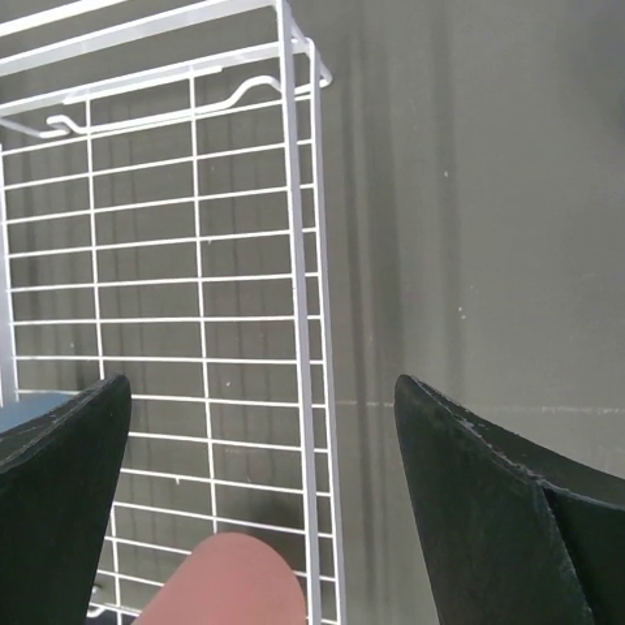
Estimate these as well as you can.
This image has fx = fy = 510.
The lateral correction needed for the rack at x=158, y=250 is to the left.
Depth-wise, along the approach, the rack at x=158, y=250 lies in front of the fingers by 8.3in.
